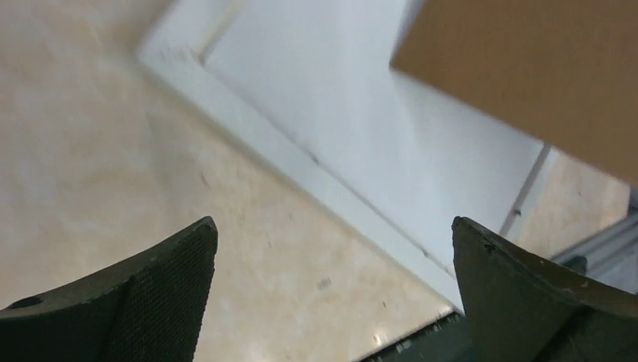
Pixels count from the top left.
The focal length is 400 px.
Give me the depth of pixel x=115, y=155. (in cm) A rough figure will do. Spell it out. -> Twenty centimetres
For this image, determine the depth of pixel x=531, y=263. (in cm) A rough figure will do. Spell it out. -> Ten centimetres
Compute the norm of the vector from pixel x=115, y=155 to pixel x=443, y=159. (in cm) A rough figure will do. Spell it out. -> Twenty-four centimetres
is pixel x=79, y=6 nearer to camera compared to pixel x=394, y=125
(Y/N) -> Y
